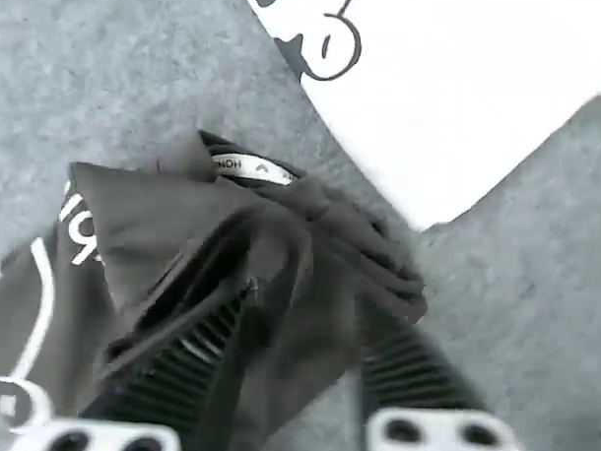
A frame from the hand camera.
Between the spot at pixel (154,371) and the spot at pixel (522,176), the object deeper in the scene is the spot at pixel (522,176).
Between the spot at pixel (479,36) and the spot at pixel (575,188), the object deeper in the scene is the spot at pixel (575,188).
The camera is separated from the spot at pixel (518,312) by 222 millimetres.
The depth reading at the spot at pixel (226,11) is 201 millimetres.
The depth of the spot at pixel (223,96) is 201 millimetres.
